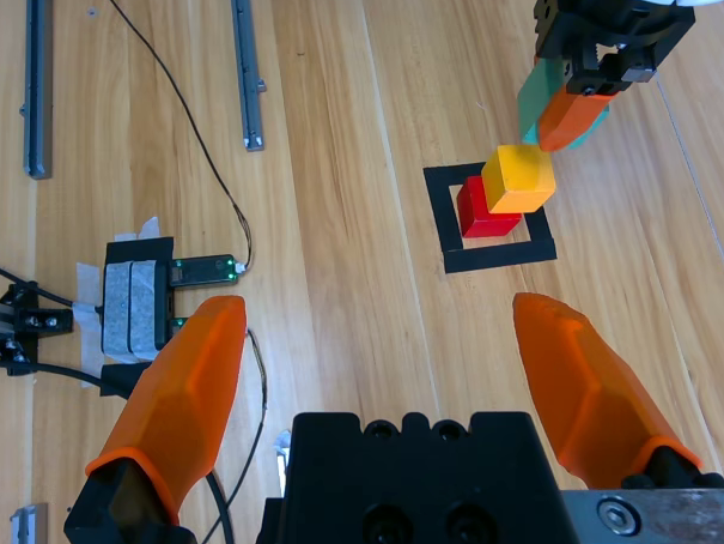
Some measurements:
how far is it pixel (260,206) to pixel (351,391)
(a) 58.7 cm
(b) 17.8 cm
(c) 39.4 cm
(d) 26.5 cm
(b)
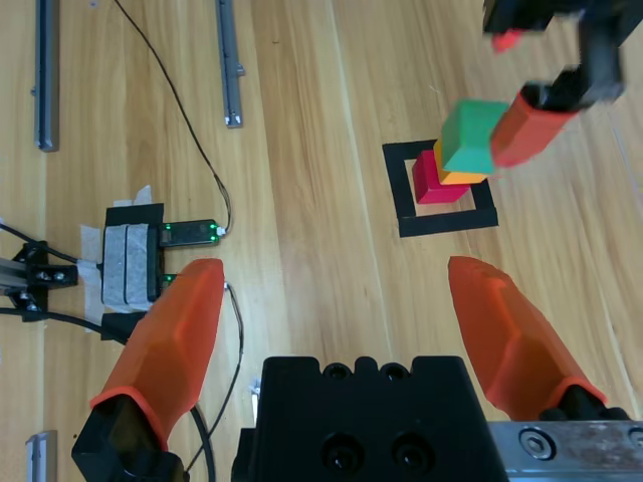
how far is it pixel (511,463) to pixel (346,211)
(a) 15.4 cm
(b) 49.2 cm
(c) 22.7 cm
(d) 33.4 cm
(d)
